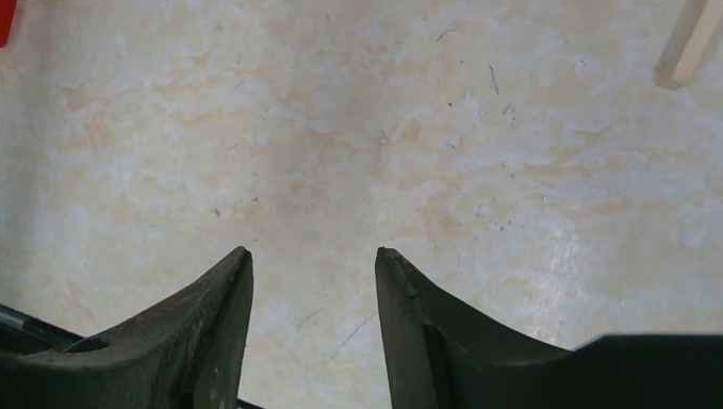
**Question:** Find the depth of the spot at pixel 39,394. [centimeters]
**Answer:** 4 cm

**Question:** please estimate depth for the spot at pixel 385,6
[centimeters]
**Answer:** 39 cm

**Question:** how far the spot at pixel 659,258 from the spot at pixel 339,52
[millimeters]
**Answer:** 301 mm

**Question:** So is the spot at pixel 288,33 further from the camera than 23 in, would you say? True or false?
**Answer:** false

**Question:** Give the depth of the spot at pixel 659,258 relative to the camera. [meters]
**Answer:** 0.36 m

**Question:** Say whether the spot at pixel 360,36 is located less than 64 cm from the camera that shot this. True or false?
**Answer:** true

